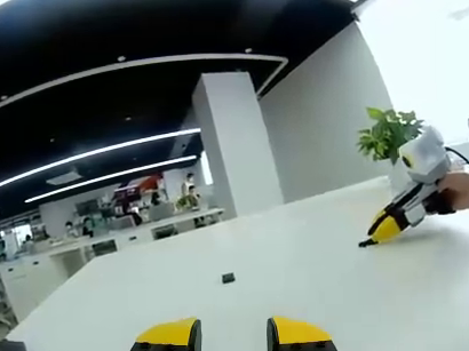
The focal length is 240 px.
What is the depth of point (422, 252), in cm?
24.1
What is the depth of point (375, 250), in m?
0.308
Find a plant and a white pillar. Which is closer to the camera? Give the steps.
Plant: pixel (394, 128), depth ≈ 80.5 cm
White pillar: pixel (233, 132), depth ≈ 317.6 cm
Comparison: 80.5 < 317.6
Closer: plant
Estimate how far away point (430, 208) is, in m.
0.268
